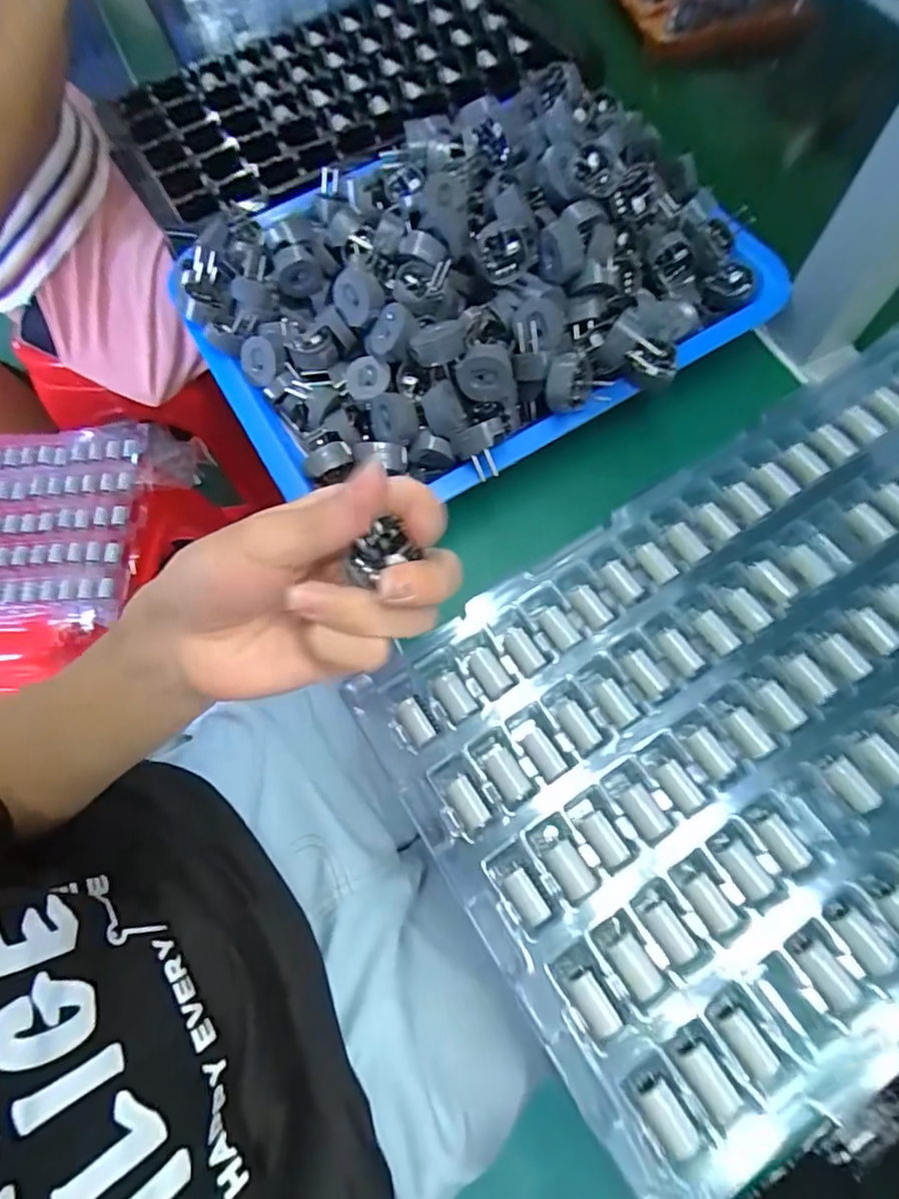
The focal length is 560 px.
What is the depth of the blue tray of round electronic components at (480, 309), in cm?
34.7
